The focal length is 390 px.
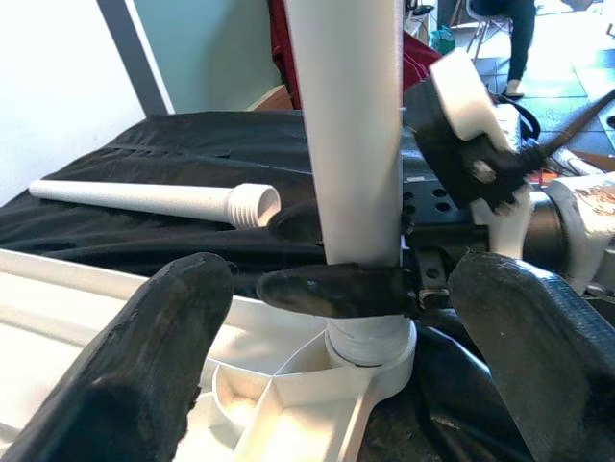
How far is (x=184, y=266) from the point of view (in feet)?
0.276

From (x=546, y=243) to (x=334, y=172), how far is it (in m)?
0.118

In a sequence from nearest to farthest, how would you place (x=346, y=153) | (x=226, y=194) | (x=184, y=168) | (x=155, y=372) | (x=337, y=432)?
(x=155, y=372), (x=346, y=153), (x=337, y=432), (x=226, y=194), (x=184, y=168)

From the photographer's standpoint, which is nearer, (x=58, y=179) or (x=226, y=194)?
(x=226, y=194)

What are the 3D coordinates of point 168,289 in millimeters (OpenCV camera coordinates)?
(-28, 11, 76)

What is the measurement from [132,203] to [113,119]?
353 mm

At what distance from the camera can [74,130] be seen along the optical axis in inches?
27.68

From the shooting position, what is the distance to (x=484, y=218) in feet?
0.566

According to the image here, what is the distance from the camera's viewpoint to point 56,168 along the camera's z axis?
666 mm

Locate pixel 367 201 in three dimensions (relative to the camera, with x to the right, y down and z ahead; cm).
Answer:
(2.3, -1.3, 16.1)

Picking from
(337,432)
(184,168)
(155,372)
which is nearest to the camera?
(155,372)

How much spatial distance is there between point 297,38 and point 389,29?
0.103 feet

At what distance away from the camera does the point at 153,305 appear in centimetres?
7.1

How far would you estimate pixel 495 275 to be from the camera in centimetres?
8.2

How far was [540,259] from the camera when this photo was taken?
19.5 centimetres

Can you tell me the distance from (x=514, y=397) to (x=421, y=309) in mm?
97

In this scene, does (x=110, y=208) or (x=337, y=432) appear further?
(x=110, y=208)

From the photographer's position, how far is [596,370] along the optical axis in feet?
0.193

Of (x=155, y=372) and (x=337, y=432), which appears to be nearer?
(x=155, y=372)

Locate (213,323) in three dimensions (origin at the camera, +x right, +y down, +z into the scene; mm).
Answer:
(-23, 21, 90)

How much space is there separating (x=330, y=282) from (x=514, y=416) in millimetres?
112

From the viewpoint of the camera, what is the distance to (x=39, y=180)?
631mm

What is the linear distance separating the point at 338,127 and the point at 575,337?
0.341 ft
